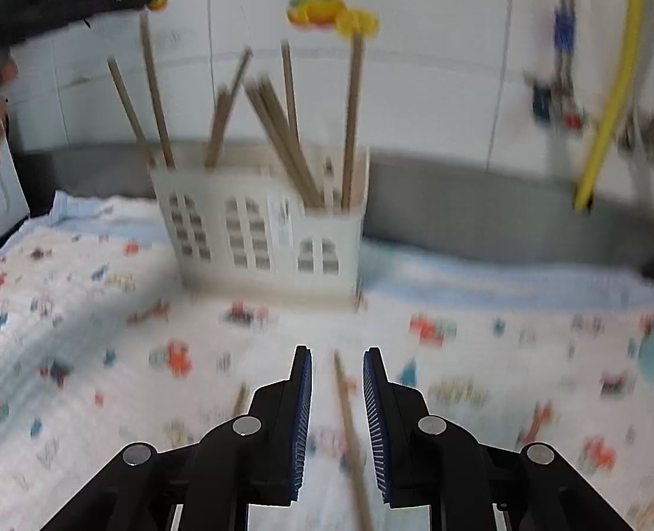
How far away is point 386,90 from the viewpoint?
1.146 feet

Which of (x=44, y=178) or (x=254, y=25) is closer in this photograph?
(x=254, y=25)

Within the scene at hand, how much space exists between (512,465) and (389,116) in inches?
14.45

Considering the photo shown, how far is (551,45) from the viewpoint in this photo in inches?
10.40

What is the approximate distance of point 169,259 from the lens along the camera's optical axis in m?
0.413

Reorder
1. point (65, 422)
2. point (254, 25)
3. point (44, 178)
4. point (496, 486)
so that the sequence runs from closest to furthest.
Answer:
1. point (496, 486)
2. point (65, 422)
3. point (254, 25)
4. point (44, 178)

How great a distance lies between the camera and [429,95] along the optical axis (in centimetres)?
34.0

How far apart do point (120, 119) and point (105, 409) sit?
0.413 m

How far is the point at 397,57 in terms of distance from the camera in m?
0.324

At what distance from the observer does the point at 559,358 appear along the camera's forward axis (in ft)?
0.940

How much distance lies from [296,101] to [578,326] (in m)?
0.403

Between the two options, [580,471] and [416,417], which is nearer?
[416,417]

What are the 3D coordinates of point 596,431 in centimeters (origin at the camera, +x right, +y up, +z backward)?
(22.9, -14.2, -21.9)

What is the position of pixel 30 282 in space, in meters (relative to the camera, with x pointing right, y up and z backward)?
(-0.410, -0.023, -0.373)

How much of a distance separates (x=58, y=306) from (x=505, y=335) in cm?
49.4

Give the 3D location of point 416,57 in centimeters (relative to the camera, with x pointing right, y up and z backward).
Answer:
(9.2, 21.5, -31.9)

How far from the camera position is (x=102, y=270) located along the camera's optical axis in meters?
0.395

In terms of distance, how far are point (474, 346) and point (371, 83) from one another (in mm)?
287

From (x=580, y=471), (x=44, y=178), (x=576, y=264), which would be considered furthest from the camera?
(x=44, y=178)

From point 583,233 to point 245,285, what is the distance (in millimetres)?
389

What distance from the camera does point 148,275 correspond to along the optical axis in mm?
390

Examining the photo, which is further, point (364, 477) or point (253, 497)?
point (364, 477)

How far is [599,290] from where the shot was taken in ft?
1.156
